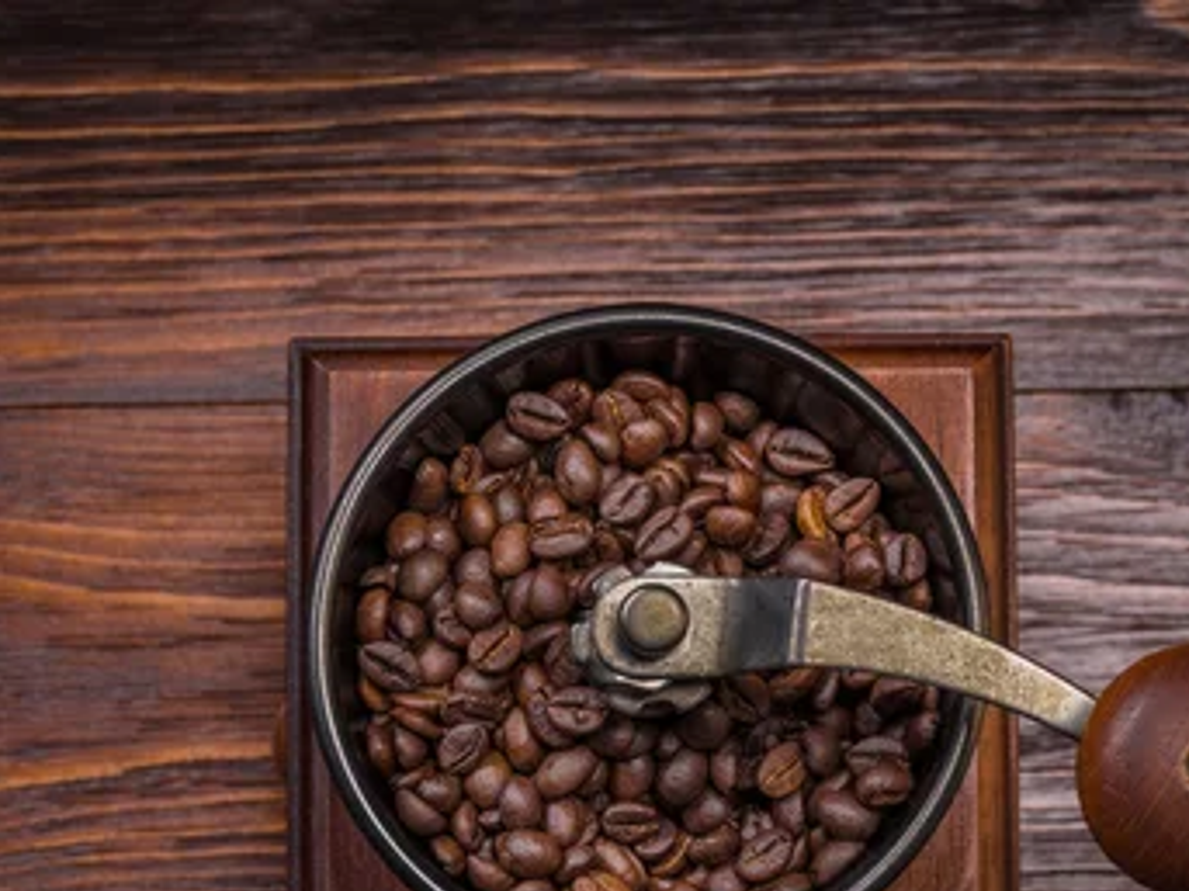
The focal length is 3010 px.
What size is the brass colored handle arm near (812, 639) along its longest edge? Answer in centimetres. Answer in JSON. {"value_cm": 7.8}
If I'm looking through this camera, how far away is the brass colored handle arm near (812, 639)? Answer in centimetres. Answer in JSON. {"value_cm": 46.7}
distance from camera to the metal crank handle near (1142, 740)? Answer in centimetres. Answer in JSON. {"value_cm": 45.5}
